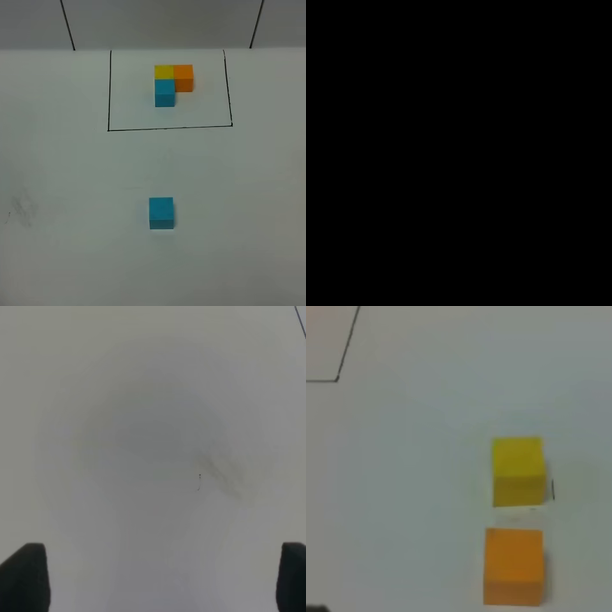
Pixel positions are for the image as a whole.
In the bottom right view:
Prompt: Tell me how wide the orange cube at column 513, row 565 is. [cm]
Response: 4.0 centimetres

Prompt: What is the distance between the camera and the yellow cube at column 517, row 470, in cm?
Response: 40.3 centimetres

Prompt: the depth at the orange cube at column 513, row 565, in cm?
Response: 35.6 centimetres

